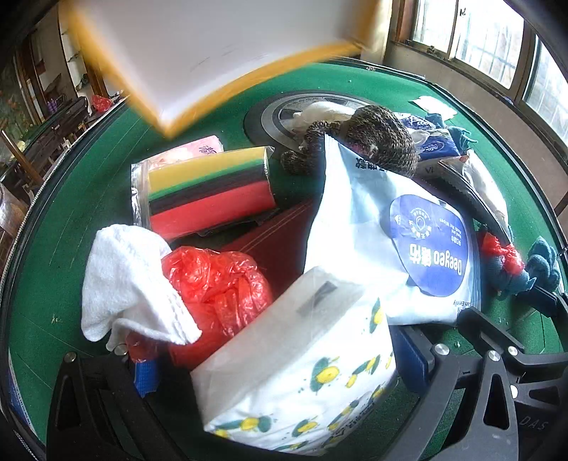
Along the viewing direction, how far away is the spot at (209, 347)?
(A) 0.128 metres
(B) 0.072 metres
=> B
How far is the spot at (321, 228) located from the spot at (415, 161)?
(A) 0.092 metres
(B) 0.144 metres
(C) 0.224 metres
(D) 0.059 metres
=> A
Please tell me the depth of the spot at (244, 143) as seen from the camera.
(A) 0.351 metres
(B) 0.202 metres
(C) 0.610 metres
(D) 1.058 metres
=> B
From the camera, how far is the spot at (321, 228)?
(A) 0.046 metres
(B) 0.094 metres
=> B
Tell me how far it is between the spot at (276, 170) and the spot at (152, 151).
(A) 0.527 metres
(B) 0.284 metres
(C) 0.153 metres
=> C
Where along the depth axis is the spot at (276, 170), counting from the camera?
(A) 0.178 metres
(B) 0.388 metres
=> A
